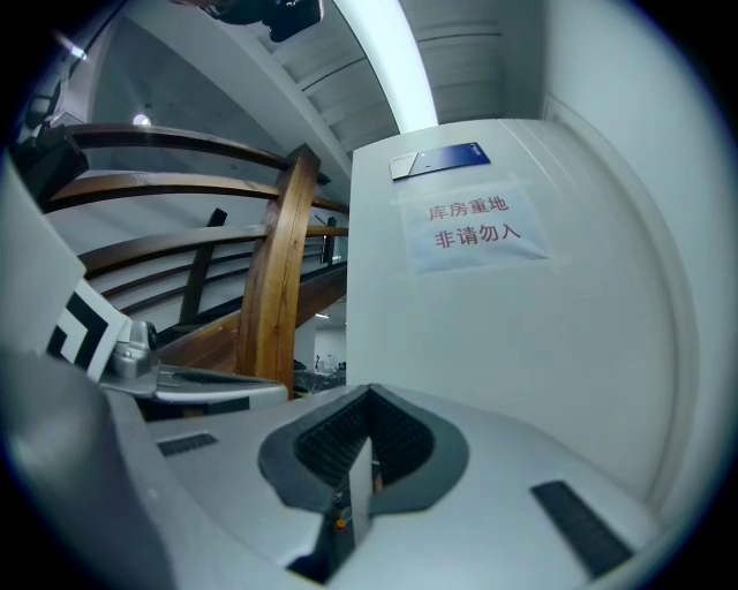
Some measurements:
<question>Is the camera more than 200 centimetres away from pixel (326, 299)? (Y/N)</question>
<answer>N</answer>
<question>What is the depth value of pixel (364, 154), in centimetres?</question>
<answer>It's about 52.5 centimetres away.</answer>
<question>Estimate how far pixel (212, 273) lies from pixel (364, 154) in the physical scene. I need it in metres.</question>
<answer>Somewhere around 1.789 metres.</answer>
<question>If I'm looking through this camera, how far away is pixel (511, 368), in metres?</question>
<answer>Close to 0.238 metres.</answer>
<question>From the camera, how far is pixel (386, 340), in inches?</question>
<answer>It's about 13.2 inches away.</answer>
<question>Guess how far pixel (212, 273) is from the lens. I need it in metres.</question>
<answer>Its depth is about 1.376 metres.</answer>
